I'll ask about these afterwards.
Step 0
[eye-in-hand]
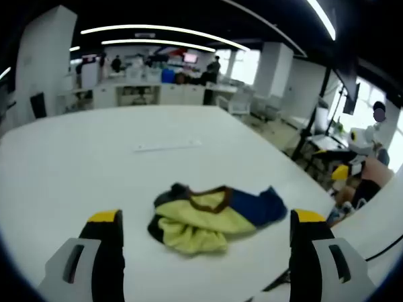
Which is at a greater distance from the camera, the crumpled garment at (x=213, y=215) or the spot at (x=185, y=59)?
spot at (x=185, y=59)
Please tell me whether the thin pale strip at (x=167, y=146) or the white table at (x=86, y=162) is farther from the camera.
thin pale strip
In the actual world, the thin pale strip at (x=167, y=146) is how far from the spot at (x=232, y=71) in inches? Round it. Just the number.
282
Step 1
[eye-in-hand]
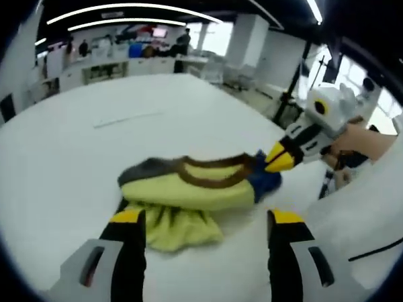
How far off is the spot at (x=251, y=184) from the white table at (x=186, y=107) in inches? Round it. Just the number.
17
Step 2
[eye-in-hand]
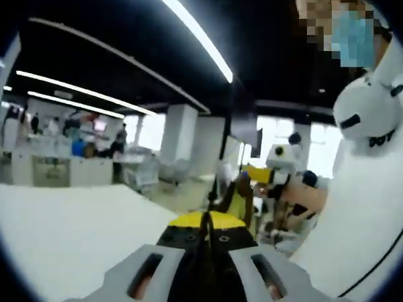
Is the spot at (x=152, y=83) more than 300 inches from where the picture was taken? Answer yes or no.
No
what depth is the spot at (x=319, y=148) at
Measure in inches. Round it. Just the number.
134
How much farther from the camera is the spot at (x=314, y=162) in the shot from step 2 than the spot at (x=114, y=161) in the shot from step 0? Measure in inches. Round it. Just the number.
119
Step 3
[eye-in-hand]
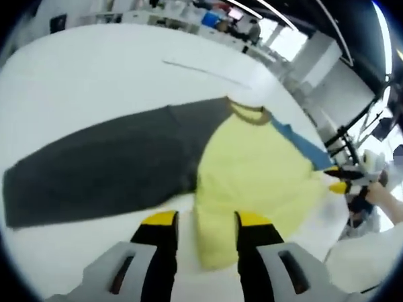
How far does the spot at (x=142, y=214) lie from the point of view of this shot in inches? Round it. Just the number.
5
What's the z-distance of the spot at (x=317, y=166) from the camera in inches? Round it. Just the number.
13
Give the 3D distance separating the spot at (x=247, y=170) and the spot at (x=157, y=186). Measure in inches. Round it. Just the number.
5
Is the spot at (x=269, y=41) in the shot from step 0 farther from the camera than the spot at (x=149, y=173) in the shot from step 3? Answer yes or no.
Yes
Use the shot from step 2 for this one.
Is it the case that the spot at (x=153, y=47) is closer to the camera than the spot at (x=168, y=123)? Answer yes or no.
Yes
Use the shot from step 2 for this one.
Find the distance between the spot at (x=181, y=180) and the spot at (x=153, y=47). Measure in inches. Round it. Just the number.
121
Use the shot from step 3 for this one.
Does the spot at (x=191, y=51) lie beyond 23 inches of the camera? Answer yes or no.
No
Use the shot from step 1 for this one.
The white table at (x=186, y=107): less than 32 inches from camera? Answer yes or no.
Yes
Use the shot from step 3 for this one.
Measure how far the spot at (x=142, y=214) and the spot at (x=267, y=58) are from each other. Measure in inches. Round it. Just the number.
120
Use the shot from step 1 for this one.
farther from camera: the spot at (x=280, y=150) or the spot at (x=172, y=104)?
spot at (x=172, y=104)
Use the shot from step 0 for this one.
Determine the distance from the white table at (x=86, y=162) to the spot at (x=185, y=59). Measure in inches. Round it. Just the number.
204
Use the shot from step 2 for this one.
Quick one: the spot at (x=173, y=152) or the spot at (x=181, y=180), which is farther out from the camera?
spot at (x=173, y=152)
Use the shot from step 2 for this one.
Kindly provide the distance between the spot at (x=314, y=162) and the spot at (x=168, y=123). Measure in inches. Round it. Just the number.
193
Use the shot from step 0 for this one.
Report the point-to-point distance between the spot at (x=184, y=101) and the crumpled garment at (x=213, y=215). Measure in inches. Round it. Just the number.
93
